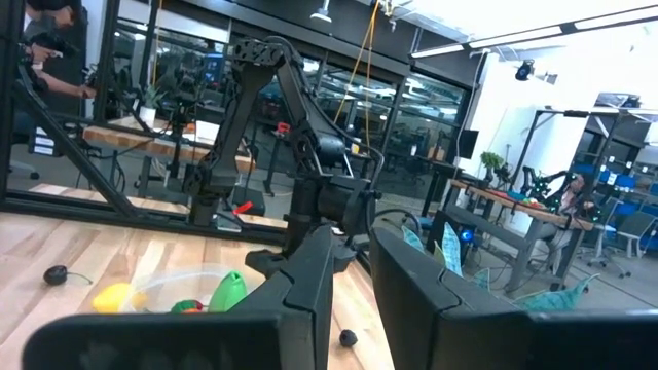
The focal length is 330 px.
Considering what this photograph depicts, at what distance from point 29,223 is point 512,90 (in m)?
5.11

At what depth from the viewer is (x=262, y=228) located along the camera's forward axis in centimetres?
79.9

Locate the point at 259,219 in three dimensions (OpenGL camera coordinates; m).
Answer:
(-0.179, -0.095, -0.881)

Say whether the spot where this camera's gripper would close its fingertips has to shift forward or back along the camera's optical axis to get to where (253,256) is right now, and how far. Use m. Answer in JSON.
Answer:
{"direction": "forward", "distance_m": 0.357}

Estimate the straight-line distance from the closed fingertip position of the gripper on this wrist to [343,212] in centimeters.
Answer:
34.4

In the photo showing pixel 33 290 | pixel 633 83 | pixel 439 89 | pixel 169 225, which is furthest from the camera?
pixel 439 89

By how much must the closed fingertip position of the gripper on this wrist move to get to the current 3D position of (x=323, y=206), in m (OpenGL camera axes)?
(-0.017, -0.014, -0.363)

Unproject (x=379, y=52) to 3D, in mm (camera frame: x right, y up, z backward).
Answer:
(708, 1765, -4537)

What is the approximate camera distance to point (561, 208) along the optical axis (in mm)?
2939

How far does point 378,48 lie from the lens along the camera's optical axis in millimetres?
4548

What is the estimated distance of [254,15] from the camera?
4126 mm

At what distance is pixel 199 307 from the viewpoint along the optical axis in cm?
42.2

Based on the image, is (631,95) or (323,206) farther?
(631,95)

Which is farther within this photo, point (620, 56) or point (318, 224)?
point (620, 56)

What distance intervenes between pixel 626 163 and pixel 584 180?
169.6cm

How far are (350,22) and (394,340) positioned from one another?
4818 mm

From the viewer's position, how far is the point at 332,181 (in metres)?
0.46

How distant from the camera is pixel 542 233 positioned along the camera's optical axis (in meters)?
2.91

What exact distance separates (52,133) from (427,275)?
29.25 inches

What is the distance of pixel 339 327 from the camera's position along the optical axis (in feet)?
1.71

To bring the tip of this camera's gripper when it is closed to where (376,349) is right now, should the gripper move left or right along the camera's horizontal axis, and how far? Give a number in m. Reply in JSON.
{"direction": "right", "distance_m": 0.062}

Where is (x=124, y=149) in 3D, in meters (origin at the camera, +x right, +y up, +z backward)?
(-0.933, 0.154, -1.532)

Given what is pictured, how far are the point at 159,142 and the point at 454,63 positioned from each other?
442.7 centimetres

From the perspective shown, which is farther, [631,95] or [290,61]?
[631,95]

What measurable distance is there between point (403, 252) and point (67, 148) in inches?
28.17

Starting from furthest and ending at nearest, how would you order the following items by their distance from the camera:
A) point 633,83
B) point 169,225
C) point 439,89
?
1. point 439,89
2. point 633,83
3. point 169,225

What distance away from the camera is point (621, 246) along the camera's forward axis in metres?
4.27
